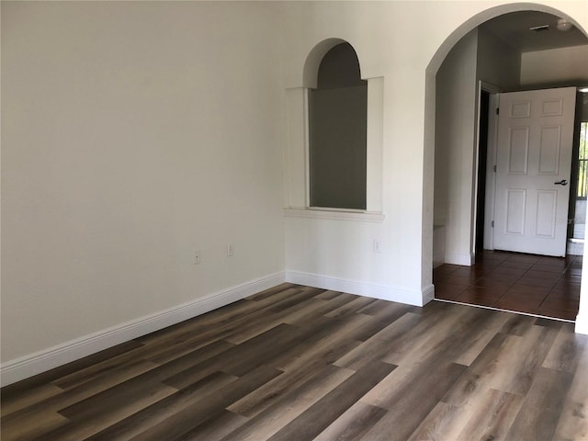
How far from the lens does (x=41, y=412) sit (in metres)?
2.44

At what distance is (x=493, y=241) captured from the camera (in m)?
6.34

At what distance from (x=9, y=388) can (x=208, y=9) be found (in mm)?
3030

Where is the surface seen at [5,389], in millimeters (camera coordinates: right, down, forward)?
(-1657, 970, 2678)

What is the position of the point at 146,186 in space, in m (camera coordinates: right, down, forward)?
(-1.07, -0.25, 3.39)

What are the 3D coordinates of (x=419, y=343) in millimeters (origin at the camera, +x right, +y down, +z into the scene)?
(883, 863, 3275)

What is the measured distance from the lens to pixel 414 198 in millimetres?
3992

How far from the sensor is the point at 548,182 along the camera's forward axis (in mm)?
5867

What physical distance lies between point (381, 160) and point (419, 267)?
1.02 metres

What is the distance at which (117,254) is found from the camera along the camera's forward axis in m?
3.23

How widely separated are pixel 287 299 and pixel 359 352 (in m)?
1.29

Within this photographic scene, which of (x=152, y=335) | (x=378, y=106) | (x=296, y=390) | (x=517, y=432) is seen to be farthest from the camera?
(x=378, y=106)

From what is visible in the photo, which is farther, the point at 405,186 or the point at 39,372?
the point at 405,186

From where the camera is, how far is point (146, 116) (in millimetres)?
3346

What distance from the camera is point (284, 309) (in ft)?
13.3

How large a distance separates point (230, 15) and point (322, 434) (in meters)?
3.35

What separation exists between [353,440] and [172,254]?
2.05 m

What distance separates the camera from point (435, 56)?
379 cm

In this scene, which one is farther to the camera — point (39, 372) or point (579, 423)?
point (39, 372)

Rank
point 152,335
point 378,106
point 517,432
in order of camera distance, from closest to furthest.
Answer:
point 517,432 → point 152,335 → point 378,106

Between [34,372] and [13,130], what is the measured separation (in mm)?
1453

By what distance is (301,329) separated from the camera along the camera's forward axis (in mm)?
3570

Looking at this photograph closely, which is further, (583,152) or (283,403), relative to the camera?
(583,152)
